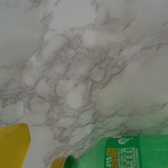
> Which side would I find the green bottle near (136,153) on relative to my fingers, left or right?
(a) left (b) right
b
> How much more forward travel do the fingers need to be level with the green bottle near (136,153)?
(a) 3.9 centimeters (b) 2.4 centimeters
b
